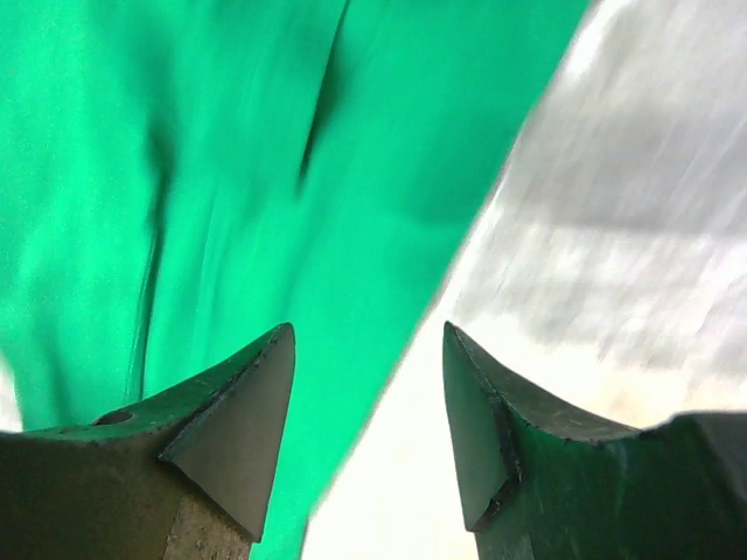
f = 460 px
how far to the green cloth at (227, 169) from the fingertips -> 11.1 centimetres
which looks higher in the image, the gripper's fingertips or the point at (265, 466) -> the gripper's fingertips
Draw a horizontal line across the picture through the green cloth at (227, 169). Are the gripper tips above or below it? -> below
